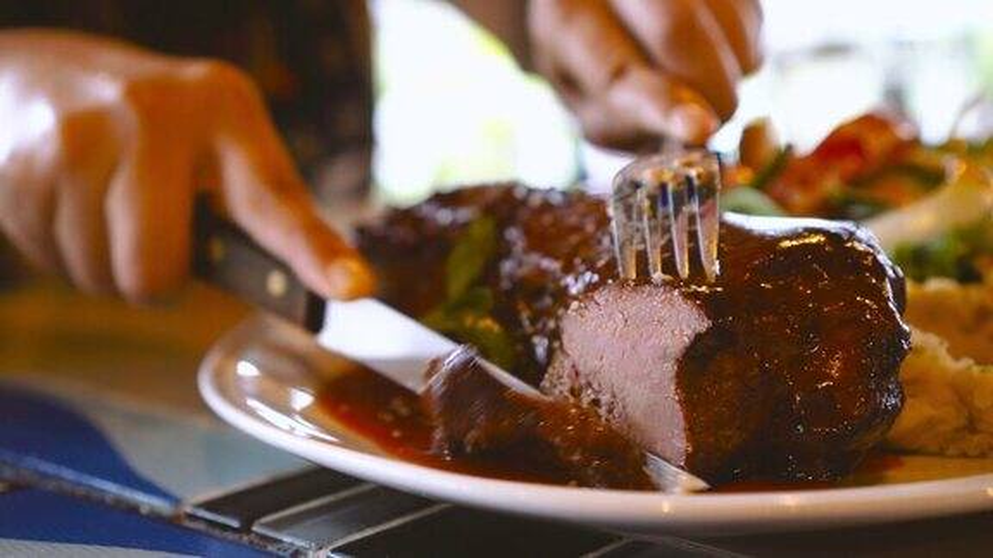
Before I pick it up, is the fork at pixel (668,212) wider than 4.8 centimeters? No
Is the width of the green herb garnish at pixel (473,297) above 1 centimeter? Yes
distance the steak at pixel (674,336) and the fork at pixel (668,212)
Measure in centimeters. 4.1
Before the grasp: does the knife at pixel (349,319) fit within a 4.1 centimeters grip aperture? Yes
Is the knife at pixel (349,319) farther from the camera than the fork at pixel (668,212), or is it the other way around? knife
